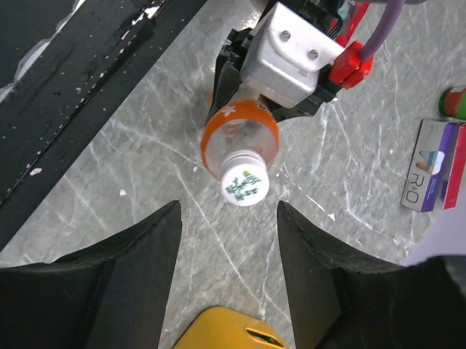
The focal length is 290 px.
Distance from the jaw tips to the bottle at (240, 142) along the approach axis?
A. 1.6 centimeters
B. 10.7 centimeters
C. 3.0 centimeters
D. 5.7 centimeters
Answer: D. 5.7 centimeters
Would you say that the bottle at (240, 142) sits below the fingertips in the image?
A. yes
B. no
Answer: B. no
